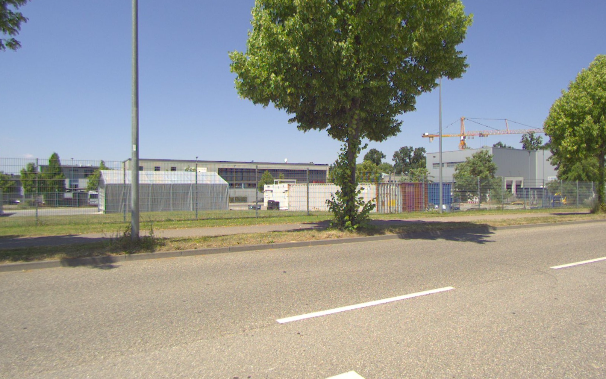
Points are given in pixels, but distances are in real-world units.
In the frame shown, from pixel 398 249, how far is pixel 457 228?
4.49m

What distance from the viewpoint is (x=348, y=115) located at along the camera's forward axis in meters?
10.2

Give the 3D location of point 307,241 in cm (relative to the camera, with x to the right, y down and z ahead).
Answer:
(11, 120, 888)

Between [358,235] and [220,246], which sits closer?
[220,246]

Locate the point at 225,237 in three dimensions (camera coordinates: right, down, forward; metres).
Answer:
(-1.74, 1.04, 8.29)

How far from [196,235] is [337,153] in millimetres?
4480

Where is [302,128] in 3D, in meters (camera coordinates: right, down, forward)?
(0.00, -1.82, 11.37)

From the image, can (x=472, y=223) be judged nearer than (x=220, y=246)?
No

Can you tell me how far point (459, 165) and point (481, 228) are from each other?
52.1 m

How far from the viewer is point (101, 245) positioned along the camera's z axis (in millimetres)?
7006

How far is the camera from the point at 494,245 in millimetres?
9025

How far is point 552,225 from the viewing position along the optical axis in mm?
13275

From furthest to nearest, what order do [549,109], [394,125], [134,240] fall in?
[549,109] → [394,125] → [134,240]

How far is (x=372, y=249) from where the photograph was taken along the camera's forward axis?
8.08 metres

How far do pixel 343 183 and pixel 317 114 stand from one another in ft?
7.48

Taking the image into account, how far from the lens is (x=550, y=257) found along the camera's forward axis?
7.83 m

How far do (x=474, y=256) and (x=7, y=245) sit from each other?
923 cm

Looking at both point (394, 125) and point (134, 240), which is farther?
point (394, 125)

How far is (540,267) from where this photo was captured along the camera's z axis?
6787 mm

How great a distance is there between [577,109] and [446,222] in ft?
37.8

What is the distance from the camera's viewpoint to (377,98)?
431 inches

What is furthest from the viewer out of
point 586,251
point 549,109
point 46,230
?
point 549,109

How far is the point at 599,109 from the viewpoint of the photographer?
1779 centimetres
